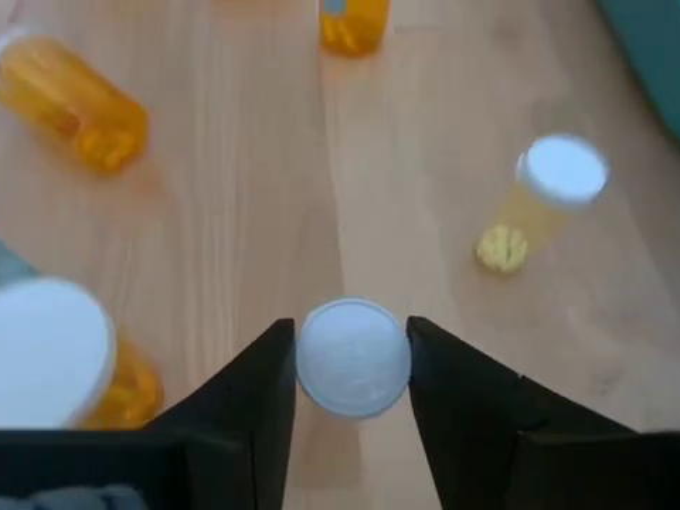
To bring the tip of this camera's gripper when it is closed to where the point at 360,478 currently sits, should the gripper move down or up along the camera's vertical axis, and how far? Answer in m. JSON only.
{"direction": "down", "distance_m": 0.061}

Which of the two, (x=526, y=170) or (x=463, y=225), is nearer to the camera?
(x=526, y=170)

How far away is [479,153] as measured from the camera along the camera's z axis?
240mm

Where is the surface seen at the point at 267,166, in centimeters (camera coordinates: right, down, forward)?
(-3.7, -4.4, 22.8)

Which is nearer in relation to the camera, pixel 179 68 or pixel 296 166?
pixel 296 166

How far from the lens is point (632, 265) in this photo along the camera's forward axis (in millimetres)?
214

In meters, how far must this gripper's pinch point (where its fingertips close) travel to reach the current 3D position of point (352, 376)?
0.014

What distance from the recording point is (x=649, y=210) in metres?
0.229

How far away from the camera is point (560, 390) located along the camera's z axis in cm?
18.5

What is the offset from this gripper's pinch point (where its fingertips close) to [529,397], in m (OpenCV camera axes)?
(0.026, 0.002, -0.041)

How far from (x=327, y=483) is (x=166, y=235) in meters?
0.126

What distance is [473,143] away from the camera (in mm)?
242

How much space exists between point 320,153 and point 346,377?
15.7 centimetres

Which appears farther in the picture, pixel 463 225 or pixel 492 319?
pixel 463 225

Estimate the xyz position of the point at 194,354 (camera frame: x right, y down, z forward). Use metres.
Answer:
(-0.059, 0.041, 0.181)

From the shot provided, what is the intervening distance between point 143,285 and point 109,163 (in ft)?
0.223

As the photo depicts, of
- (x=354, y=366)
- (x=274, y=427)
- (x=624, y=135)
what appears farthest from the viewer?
(x=624, y=135)

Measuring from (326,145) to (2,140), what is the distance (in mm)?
171

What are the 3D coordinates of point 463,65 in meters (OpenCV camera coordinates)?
(0.071, -0.109, 0.270)

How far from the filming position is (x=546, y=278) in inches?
8.19

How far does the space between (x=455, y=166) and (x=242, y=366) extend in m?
0.185

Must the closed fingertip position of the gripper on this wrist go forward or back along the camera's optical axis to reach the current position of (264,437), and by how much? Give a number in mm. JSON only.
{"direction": "back", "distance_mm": 44}

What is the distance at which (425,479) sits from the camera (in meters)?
0.166

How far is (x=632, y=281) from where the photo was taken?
21.0cm

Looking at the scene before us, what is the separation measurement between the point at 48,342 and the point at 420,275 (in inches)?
5.68

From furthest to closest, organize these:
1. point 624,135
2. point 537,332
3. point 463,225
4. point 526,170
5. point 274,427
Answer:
point 624,135 > point 463,225 > point 537,332 > point 526,170 > point 274,427

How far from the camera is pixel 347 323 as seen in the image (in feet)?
0.335
